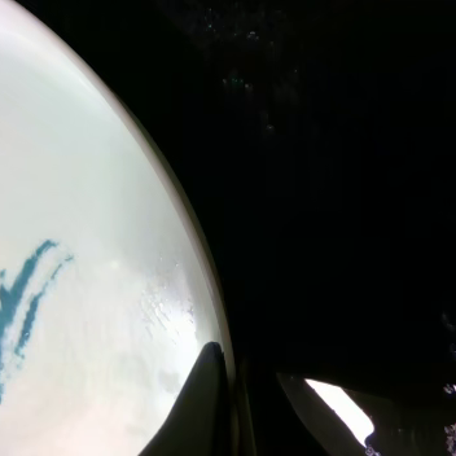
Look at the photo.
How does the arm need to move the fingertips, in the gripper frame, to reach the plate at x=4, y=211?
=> left: 5.8 cm, up: 2.7 cm and forward: 3.0 cm
